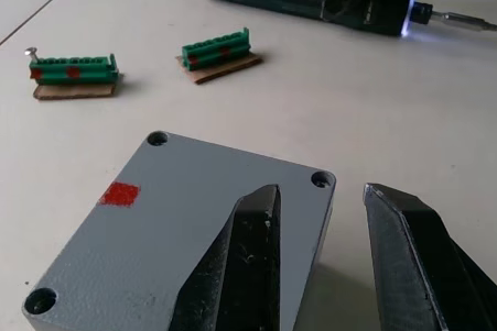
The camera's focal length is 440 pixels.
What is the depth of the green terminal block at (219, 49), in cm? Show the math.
True span ≈ 4.6 cm
Opposite edges: (182, 60), (248, 41)
Span in pixels = sqrt((248 - 182)^2 + (60 - 41)^2) = 69 px
Depth = focal length * true span / span in pixels = 440 * 4.6 / 69 = 29.3 cm
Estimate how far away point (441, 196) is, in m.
0.225
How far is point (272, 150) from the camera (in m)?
0.242
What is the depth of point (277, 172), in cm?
15.3
